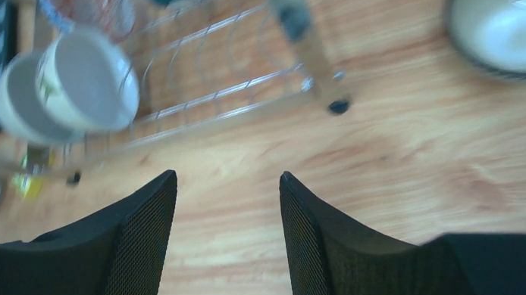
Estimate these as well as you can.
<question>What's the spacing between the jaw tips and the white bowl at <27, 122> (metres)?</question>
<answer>0.295</answer>
